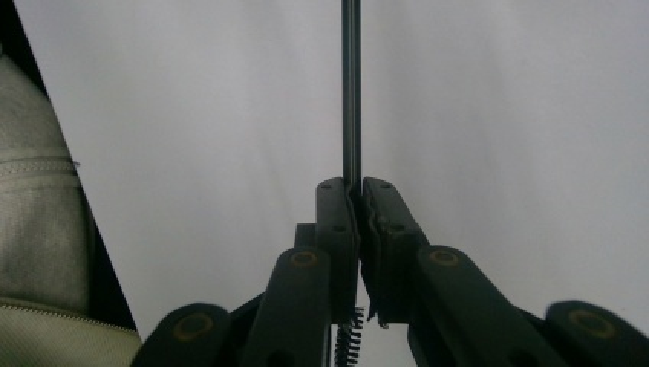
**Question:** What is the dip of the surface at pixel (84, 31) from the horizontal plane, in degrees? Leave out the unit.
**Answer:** 0

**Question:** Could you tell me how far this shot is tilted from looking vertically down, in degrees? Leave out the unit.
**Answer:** 4

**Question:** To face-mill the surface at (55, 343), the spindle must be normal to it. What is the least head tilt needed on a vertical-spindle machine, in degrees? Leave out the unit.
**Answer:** 40

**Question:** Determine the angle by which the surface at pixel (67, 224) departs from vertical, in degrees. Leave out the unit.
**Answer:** 23

